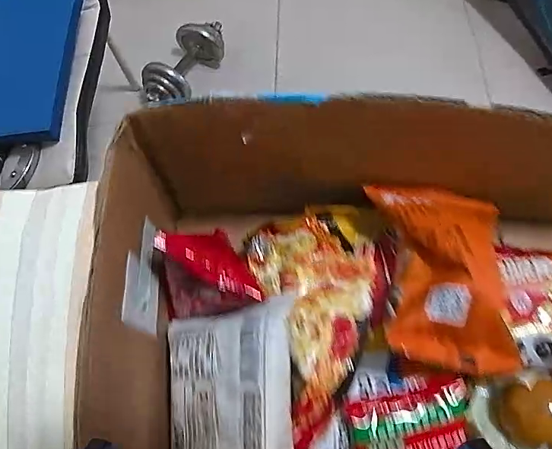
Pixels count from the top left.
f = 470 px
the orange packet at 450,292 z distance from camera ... 18.4 centimeters.
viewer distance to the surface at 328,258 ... 23.6 centimeters.
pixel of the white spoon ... No white spoon in this image.
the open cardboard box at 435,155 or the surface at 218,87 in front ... The open cardboard box at 435,155.
